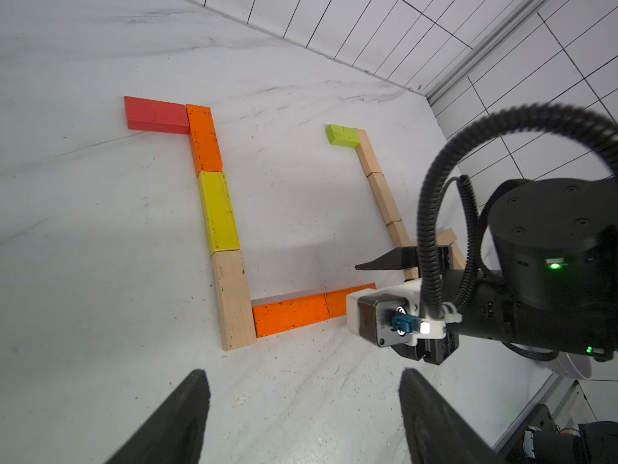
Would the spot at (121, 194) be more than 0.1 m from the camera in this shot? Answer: Yes
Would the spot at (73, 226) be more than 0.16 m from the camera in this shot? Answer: Yes
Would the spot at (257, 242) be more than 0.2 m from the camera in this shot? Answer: Yes
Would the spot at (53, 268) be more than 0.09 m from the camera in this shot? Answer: Yes
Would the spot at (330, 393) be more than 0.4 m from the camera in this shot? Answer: No
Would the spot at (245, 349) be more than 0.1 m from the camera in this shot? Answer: Yes
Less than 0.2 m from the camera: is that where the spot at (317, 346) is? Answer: No
